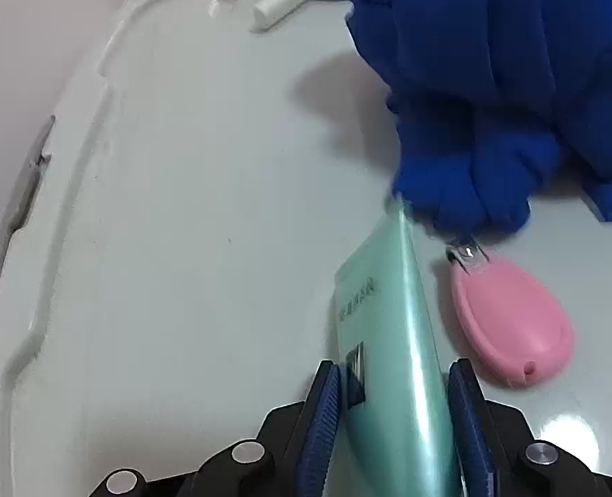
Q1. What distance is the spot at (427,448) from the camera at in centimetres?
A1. ~8.4 centimeters

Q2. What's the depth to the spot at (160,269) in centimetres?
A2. ~15.8 centimeters

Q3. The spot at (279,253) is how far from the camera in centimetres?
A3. ~15.2 centimeters

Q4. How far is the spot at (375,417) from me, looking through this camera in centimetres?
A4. ~9.4 centimeters

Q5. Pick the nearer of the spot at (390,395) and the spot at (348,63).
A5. The spot at (390,395)

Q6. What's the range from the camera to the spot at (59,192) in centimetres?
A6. ~18.4 centimeters

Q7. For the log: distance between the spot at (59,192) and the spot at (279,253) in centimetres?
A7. ~12.2 centimeters

